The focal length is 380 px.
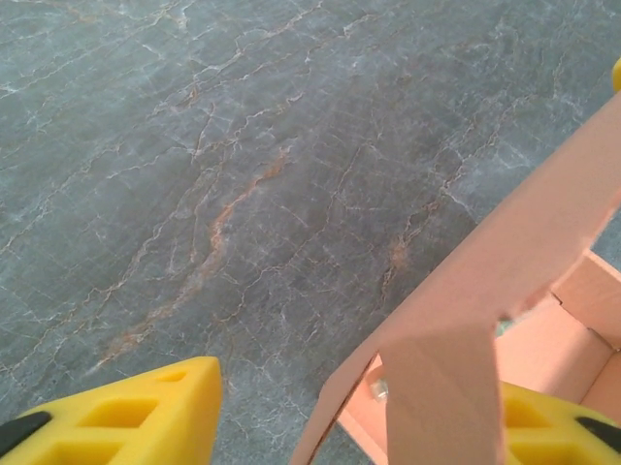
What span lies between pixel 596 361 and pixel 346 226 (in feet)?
0.538

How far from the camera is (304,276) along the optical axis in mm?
228

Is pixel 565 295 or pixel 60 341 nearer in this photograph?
pixel 60 341

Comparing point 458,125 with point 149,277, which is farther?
point 458,125

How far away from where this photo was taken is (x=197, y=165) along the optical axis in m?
0.256

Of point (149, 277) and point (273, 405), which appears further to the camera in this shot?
point (149, 277)

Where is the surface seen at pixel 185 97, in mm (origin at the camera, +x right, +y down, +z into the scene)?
(-88, -100, 280)

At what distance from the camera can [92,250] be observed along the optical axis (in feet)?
0.736

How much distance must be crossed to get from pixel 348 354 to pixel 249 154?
0.146 m

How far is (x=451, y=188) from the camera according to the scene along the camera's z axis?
264 millimetres

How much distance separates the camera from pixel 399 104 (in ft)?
0.964

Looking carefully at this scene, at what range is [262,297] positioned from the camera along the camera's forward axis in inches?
8.69

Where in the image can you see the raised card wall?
[466, 292]

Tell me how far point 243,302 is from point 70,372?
9.5 centimetres

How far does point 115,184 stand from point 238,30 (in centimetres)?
16.8

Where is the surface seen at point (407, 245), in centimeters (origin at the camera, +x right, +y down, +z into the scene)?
(6.4, 0.8, 24.3)

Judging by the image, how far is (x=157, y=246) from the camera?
0.229 m

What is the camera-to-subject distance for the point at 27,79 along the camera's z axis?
27.5 cm
